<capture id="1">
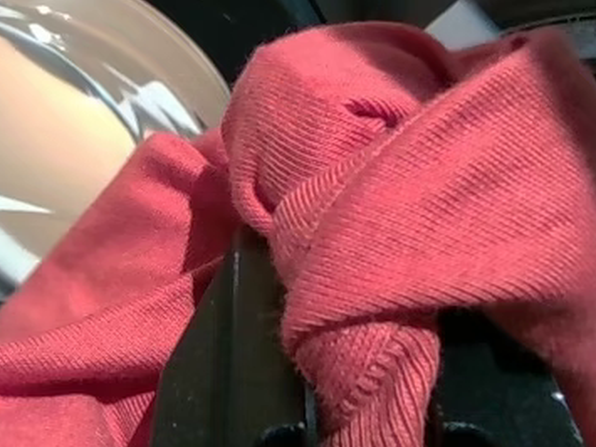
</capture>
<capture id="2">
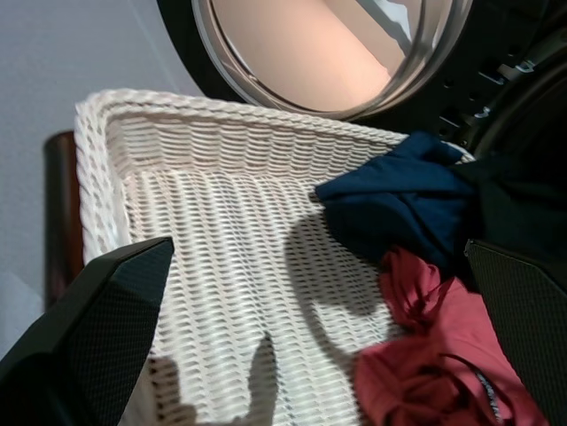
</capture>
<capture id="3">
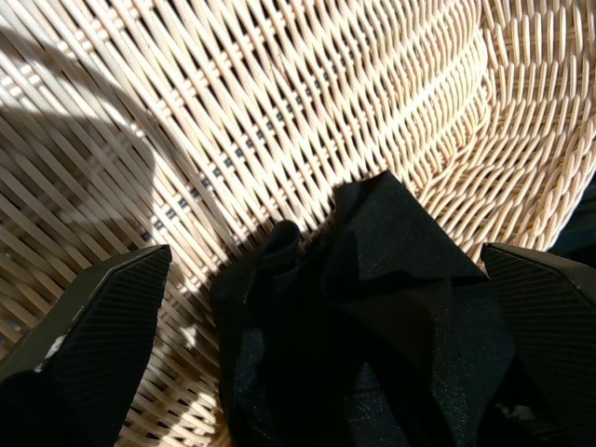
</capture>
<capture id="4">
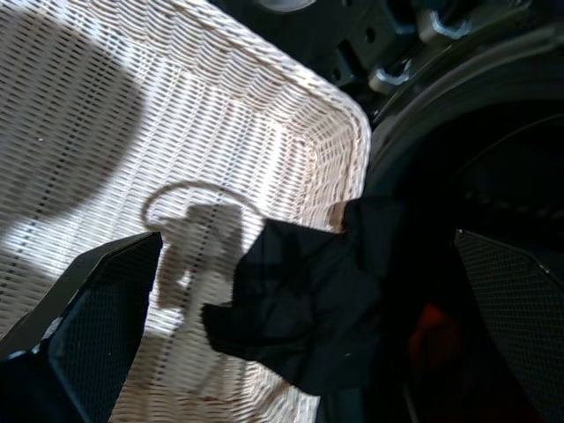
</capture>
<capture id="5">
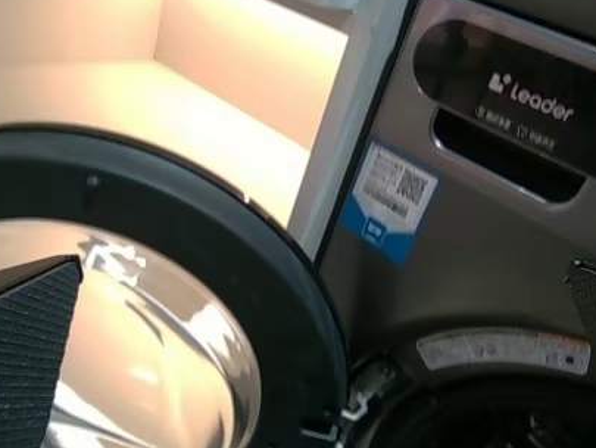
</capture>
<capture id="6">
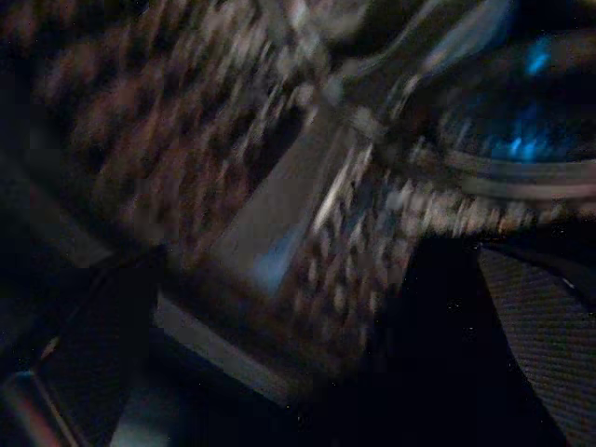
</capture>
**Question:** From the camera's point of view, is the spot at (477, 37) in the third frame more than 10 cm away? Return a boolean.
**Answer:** true

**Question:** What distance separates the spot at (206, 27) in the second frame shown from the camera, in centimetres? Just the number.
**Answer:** 36.6

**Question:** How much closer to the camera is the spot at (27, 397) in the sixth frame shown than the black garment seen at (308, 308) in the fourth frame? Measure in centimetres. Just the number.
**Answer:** 22.3

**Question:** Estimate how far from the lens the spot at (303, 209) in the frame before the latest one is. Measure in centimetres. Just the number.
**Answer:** 44.8

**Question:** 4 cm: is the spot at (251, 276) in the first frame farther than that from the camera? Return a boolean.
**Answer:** true

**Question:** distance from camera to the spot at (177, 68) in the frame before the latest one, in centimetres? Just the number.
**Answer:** 119.9

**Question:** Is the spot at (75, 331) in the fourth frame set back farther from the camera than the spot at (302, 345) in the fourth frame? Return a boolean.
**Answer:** false

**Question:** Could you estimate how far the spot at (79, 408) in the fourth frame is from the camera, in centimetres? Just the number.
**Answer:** 6.8

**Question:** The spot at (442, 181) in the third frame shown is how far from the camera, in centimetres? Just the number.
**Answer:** 19.8

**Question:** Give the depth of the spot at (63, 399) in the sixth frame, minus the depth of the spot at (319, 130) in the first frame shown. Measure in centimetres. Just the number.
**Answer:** -3.0

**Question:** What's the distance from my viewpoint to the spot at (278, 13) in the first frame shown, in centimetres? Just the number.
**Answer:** 33.7

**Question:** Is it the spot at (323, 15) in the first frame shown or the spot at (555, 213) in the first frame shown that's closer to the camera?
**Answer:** spot at (555, 213) in the first frame shown

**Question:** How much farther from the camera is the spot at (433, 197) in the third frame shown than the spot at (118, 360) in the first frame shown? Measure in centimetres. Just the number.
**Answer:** 8.5

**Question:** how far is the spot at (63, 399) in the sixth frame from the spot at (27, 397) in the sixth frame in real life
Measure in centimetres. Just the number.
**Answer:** 0.6

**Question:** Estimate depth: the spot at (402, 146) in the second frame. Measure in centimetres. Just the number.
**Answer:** 37.4

